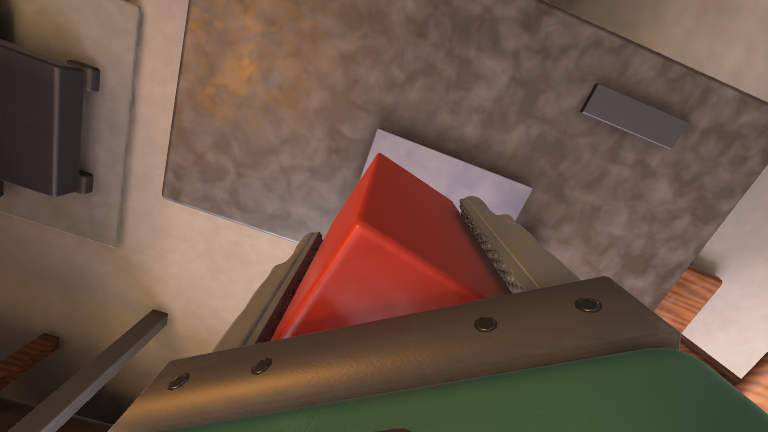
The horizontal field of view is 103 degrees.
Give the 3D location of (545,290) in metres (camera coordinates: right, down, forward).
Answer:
(0.037, 0.017, 0.070)

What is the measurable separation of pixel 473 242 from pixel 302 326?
80mm

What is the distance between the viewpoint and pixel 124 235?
1.086 meters

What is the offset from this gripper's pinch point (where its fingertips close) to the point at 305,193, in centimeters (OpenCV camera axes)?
(-15.6, -5.4, 40.8)

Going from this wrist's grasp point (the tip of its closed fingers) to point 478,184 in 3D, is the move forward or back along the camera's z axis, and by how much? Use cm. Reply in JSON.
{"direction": "forward", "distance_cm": 37.2}

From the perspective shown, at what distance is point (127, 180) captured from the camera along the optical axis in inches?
40.24

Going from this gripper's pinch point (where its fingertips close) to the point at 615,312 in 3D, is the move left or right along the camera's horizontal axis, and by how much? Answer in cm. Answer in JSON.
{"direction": "right", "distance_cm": 3.9}

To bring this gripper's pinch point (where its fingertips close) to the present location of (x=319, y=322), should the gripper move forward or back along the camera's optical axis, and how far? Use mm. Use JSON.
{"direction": "back", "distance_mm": 100}

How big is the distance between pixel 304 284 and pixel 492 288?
64 mm

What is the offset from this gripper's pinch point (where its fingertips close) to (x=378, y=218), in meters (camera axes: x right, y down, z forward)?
(-0.007, -0.010, -0.100)

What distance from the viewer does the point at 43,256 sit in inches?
43.99

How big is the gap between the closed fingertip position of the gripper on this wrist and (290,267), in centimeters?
6.5

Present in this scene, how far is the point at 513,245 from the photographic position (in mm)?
112

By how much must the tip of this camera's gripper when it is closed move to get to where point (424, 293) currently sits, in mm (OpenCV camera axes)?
(6, 10, -104)

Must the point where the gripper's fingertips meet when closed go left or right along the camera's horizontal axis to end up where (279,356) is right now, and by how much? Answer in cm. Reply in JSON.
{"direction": "left", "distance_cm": 2.9}

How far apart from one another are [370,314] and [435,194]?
0.375 feet

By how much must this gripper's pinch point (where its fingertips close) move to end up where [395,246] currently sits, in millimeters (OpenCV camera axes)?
(-2, -3, -108)

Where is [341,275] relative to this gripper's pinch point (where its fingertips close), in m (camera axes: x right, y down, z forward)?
(-0.016, 0.005, -0.105)

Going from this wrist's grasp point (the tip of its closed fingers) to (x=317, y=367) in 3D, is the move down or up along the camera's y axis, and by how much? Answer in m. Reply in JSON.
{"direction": "down", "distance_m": 0.021}

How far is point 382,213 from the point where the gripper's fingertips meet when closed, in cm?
9.5
